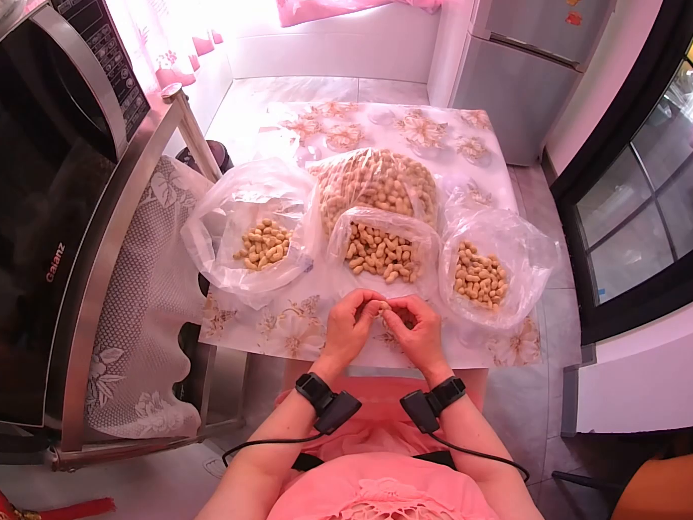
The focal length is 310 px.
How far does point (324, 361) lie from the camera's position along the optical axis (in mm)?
428

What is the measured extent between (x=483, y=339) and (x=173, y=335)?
0.548 meters

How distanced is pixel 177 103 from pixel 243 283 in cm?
30.9

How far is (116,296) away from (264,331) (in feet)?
0.805

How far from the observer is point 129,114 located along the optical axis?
300mm

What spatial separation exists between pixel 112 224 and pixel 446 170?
63.5cm

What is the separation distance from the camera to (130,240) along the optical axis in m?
0.370

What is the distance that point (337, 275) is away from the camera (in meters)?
0.511

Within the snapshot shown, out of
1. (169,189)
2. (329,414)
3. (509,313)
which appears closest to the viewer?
(329,414)

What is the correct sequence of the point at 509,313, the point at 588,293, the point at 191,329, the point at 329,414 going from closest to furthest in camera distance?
1. the point at 329,414
2. the point at 509,313
3. the point at 191,329
4. the point at 588,293

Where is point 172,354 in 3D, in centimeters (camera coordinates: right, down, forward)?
(-29.3, 16.6, 44.8)

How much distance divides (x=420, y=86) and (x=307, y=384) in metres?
1.728

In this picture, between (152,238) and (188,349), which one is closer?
(152,238)

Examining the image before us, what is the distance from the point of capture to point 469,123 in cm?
70.2

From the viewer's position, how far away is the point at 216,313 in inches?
19.84

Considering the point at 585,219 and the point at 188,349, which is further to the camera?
the point at 585,219

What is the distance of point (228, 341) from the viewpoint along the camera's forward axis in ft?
1.587

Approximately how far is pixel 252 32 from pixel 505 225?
154.4 centimetres

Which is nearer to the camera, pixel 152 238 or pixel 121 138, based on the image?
pixel 121 138

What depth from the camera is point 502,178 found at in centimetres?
63.3

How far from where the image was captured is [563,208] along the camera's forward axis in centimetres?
120.6

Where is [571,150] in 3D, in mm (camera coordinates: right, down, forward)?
(1051, -480, 1077)

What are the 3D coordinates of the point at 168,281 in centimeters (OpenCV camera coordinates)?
(-28.0, 3.7, 43.1)
